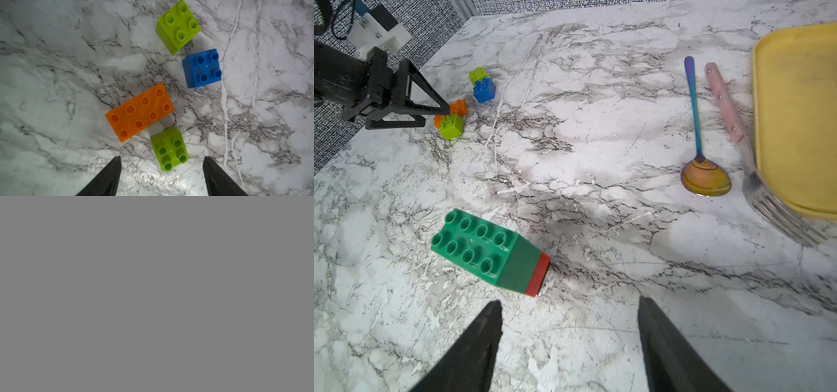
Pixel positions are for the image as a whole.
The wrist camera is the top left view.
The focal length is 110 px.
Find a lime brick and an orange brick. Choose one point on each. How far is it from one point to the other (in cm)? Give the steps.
Lime brick: pixel (169, 149), depth ≈ 10.8 cm
Orange brick: pixel (139, 112), depth ≈ 10.6 cm
Offset in the image plane ≈ 4.5 cm
Depth offset = 10.8 − 10.6 = 0.2 cm
Distance = √(offset in the image plane² + depth offset²) = √(4.5² + 0.2²) = 4.5 cm
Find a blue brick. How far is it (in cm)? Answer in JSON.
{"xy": [202, 68], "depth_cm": 11.0}
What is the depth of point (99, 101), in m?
0.108
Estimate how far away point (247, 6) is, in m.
0.133
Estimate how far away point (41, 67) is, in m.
0.096
